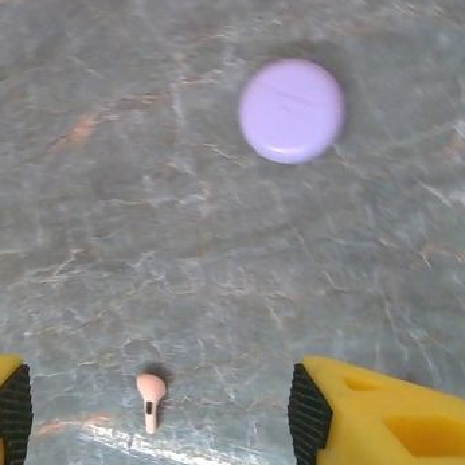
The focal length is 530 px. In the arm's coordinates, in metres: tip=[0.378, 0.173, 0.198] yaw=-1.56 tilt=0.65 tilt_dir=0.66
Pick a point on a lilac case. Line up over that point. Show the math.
Lilac case: pixel (292, 110)
Spot straight below the gripper: (314, 271)
Error right in the picture ≈ -0.006 m
Error up in the picture ≈ 0.076 m
Picture right, in the arm's axes = (cos(yaw), sin(yaw)) = (cos(-1.56), sin(-1.56)) = (0.011, -1.000)
Picture up, in the arm's axes = (-sin(yaw), cos(yaw)) = (1.000, 0.011)
Move = error right * picture right + error up * picture up = -0.006 * (0.011, -1.000) + 0.076 * (1.000, 0.011) = (0.076, 0.007) m
Target = tip + move = (0.378, 0.173) + (0.076, 0.007) = (0.454, 0.180) m
Length of the move = sqrt(0.076^2 + 0.007^2) = 0.076 m
Lined up already (within 0.02 m)? 0.076 >= 0.02, so no
